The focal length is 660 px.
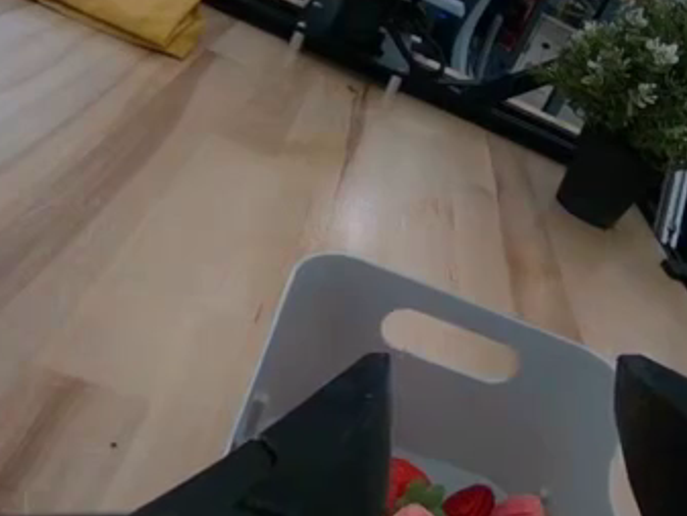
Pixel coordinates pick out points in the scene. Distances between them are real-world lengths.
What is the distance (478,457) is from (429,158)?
0.35 meters

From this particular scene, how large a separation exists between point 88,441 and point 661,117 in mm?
478

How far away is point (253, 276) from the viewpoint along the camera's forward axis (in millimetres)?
360

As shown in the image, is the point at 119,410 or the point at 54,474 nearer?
the point at 54,474

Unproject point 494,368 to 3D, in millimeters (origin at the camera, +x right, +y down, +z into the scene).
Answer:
(86, 63, 366)

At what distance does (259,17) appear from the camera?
0.71 meters

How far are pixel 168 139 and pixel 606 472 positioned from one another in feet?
1.10

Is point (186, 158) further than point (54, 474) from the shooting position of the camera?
Yes

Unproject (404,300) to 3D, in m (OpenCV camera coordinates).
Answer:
(0.025, 0.017, 0.261)

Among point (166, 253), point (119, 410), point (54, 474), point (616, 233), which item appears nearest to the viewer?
point (54, 474)

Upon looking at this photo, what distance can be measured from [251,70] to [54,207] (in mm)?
296

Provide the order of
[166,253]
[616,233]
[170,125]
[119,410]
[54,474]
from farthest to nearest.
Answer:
[616,233]
[170,125]
[166,253]
[119,410]
[54,474]

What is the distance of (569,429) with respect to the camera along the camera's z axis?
261 millimetres

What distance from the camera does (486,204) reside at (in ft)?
1.83

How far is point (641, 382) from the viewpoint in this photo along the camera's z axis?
90 mm

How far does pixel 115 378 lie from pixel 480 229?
1.035ft

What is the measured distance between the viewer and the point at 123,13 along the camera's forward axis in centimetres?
54.6

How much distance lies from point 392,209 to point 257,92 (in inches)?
6.68

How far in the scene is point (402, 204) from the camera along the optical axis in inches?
19.55

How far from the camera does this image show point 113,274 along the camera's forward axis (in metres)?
0.33

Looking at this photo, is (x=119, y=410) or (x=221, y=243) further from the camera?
(x=221, y=243)

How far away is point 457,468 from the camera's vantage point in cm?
29.7

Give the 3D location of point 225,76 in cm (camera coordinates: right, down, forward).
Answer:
(-9.5, -15.0, 57.3)
